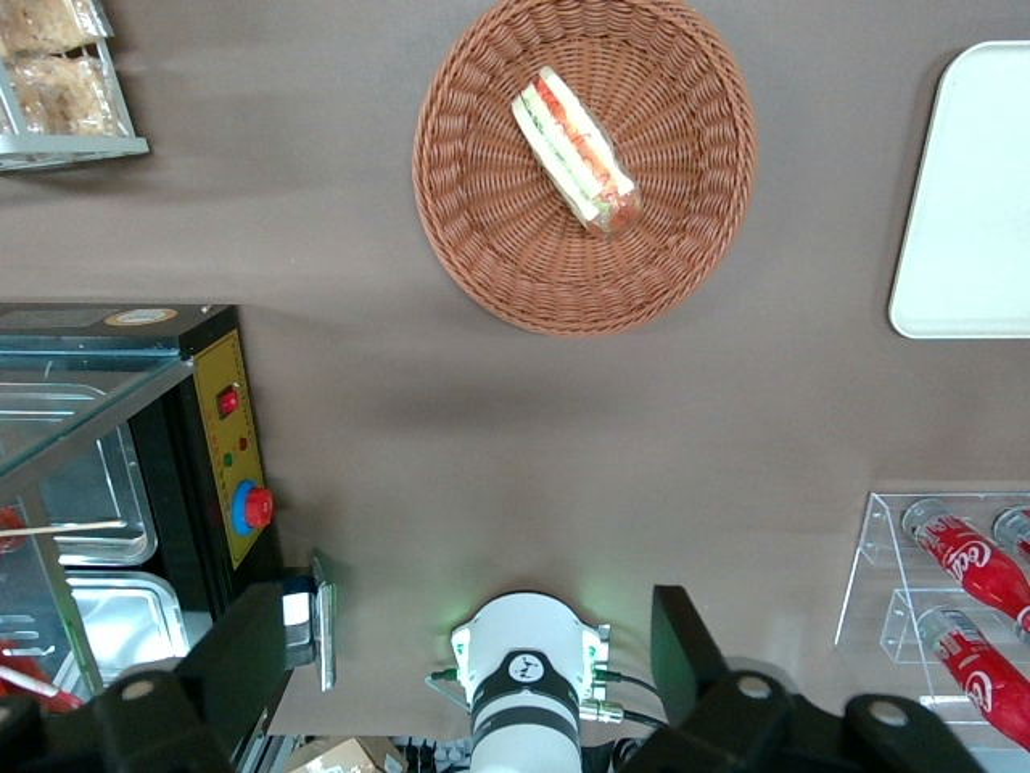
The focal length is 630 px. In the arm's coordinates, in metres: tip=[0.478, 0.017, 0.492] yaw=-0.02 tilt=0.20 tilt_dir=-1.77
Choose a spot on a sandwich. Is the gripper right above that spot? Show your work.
Sandwich: at (575, 150)
Where the gripper would land: (520, 277)
Offset right in the picture ~ 0.048 m
Offset up in the picture ~ 0.113 m
Picture right, in the arm's axes = (cos(yaw), sin(yaw)) = (cos(-0.02), sin(-0.02)) = (1.000, -0.020)
Picture up, in the arm's axes = (-sin(yaw), cos(yaw)) = (0.020, 1.000)
Move = offset right * picture right + offset up * picture up = 0.048 * (1.000, -0.020) + 0.113 * (0.020, 1.000) = (0.050, 0.112) m
New position = tip + move = (0.478, 0.017) + (0.050, 0.112) = (0.528, 0.129) m
Distance to move = sqrt(0.050**2 + 0.112**2) = 0.123 m
Lined up (within 0.02 m)? 0.123 >= 0.02, so no
